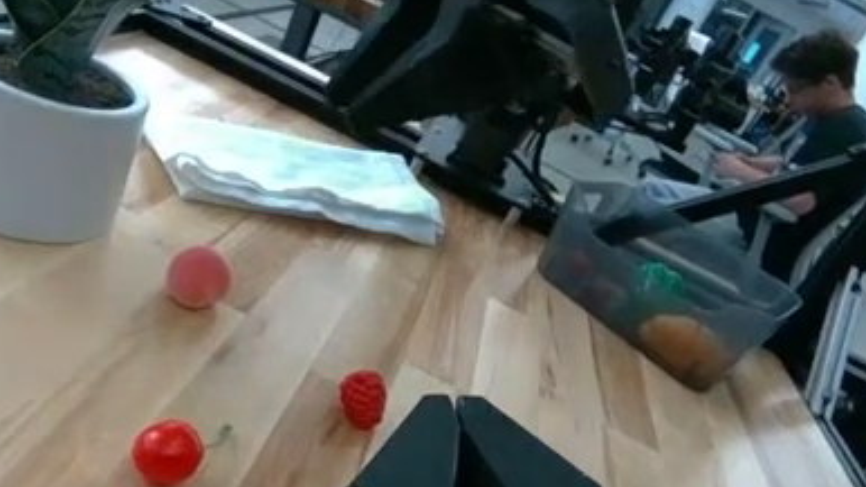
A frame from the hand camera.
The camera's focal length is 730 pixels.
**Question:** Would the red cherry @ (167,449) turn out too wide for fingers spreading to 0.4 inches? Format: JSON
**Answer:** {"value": true}

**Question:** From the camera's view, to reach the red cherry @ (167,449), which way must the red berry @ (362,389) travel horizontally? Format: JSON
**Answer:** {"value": "left"}

